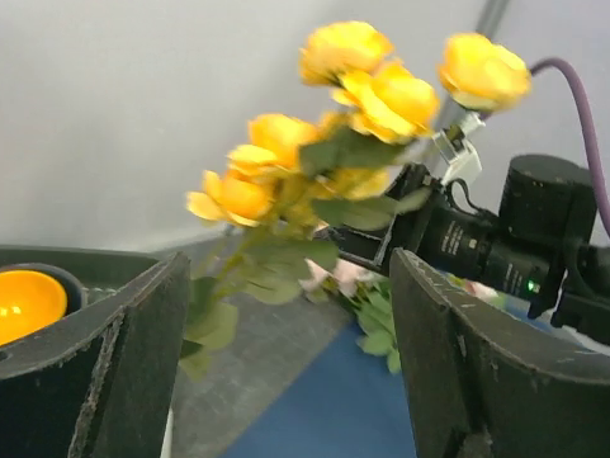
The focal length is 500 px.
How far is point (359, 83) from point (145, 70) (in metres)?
0.41

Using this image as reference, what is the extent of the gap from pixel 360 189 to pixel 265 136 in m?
0.07

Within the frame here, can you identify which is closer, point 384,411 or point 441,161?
point 441,161

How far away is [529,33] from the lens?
833 millimetres

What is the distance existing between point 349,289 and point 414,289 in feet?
2.06

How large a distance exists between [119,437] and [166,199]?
69.3cm

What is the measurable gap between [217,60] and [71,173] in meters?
0.24

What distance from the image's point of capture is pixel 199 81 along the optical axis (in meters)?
0.66

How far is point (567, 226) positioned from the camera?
37.5 centimetres

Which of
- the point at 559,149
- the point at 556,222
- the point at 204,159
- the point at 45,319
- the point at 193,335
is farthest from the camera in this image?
the point at 559,149

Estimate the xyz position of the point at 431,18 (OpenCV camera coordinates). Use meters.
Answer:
(0.213, -0.353, 0.817)

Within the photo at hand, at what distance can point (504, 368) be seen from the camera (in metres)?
0.07

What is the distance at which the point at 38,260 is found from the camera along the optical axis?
64.6cm

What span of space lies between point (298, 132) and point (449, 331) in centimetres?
23.7

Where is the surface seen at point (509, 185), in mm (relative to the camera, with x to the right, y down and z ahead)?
(159, -34, 389)

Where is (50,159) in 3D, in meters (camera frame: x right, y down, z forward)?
(-0.322, -0.088, 0.615)

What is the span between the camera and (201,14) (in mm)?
599

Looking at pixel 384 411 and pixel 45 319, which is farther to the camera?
pixel 384 411

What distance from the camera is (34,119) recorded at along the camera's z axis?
57.3 centimetres

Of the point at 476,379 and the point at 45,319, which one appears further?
the point at 45,319

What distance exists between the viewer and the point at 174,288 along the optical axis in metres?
0.13

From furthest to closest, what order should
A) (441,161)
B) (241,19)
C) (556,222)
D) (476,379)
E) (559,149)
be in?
(559,149) → (241,19) → (441,161) → (556,222) → (476,379)

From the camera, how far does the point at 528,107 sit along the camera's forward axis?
2.842 ft
